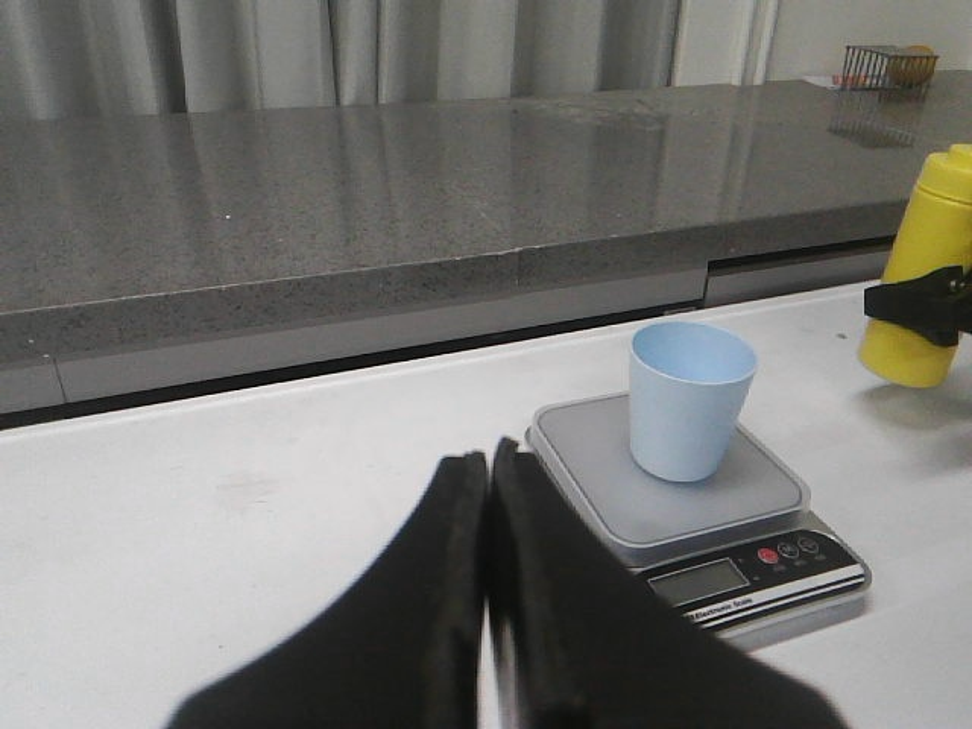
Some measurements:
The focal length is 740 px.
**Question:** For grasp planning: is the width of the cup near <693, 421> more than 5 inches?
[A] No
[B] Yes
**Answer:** A

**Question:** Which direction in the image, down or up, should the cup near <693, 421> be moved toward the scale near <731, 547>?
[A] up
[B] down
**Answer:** B

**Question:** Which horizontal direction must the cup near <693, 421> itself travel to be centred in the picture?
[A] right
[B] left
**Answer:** B

